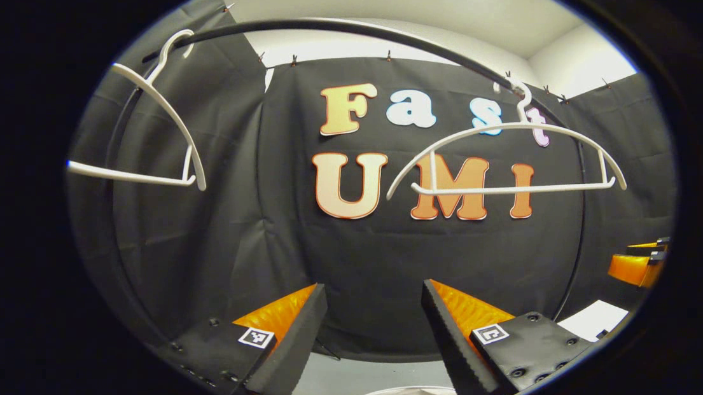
Q: Checking: how far is the point at x=488, y=291 from my camera right now? Measure in centimetres.
A: 70.0
Q: Please verify whether the lens is less than 66 centimeters from the point at x=295, y=137.
A: no
Q: From this vantage point, how far off is the point at x=305, y=180? Measure in centimetres.
A: 90.9
Q: From this vantage point, how far off is the point at x=286, y=268? Measure in centimetres.
A: 89.2
Q: Length of the straight line joining the point at x=286, y=268 and the point at x=365, y=336? Measure in centimetres.
A: 55.8
